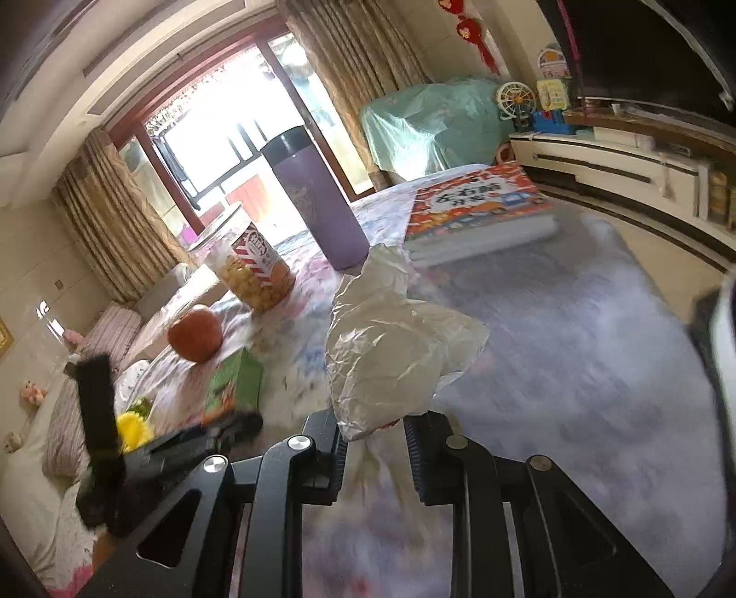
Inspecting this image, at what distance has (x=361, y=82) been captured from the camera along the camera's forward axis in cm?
169.7

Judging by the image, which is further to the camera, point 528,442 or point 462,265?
point 462,265

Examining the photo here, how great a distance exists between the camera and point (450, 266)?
0.854ft

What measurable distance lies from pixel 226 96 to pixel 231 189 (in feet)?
3.875

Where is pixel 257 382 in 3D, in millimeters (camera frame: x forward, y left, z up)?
(253, 111, -64)

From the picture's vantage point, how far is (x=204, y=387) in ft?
1.030

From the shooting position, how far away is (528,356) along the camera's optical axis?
15.2cm

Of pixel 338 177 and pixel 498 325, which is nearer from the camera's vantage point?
pixel 498 325

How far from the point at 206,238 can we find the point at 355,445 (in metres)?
0.319

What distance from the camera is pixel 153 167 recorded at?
5.127 ft

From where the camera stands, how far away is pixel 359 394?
0.077 m

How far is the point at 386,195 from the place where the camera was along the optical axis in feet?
1.706

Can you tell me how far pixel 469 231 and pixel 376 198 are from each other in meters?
0.338

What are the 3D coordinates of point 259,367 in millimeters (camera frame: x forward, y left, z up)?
(271, 116, -53)

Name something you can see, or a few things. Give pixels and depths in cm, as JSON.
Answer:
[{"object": "carton", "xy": [232, 382], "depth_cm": 21.8}, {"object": "crumpled white wrapper", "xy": [391, 350], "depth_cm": 8.0}]

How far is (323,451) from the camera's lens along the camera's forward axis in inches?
2.88

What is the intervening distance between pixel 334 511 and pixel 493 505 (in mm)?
121
